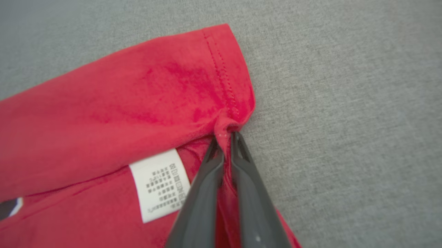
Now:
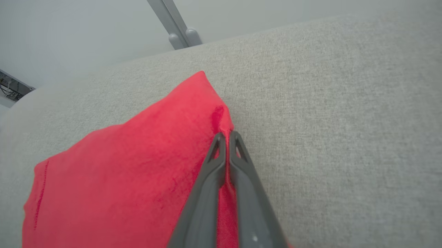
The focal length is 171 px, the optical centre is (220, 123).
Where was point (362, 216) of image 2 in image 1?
[263, 70]
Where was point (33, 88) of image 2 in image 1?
out of view
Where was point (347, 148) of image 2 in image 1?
[245, 25]
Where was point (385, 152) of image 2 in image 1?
[276, 22]
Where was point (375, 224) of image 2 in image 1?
[274, 72]
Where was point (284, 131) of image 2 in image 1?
[188, 26]
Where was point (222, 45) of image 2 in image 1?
out of view
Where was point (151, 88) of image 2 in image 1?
[38, 28]
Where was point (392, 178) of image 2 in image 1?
[283, 38]
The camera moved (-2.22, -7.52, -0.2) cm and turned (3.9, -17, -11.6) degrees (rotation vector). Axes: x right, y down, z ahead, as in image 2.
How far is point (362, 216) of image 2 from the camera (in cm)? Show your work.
Same point in image 1: (263, 70)
Lens distortion: too large to triangulate
Estimated depth ≈ 10.1 cm
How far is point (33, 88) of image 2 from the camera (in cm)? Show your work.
Same point in image 1: out of view, so can't triangulate
Estimated depth ≈ 94.6 cm
